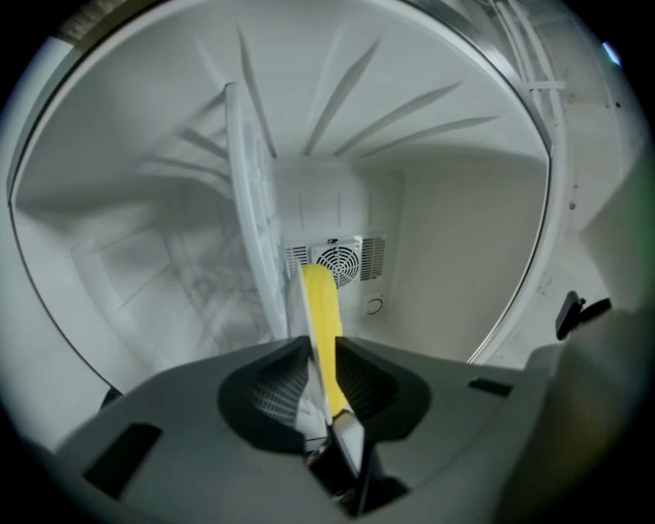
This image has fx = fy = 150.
Prompt: From the camera, how far is the spot at <299, 237>? Report lengths in inches.
Response: 9.4

Prompt: Is the spot at <332, 186> more distant from the camera than 10 in?
Response: no

Prompt: What distance separates the spot at <321, 153> from the camera? Report lengths in inches.
Response: 6.2

Prompt: If I'm looking through this camera, how far away is the spot at <464, 261>? Report lengths in inches.
Response: 6.4

Prompt: Straight-line distance, the spot at <455, 292> to the spot at <464, 261>? Report lengths in inches.
Response: 1.8

Prompt: Please determine whether the spot at <216, 266> is closer to the camera than the spot at <455, 292>.
Response: no

